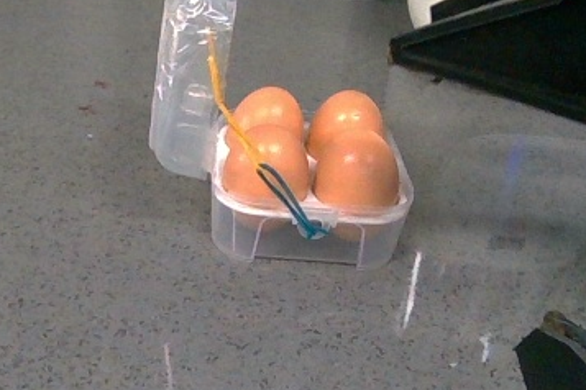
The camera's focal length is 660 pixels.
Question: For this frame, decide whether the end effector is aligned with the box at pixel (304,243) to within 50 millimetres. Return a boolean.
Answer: false

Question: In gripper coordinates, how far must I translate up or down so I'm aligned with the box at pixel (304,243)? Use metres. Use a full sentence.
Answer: The TCP, moving up or down in the tool frame to center on the box at pixel (304,243), needs to go 0.110 metres down.

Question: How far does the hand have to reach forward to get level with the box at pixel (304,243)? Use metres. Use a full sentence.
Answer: Along the tool axis, the box at pixel (304,243) sits beyond the tool tip by 0.189 metres.

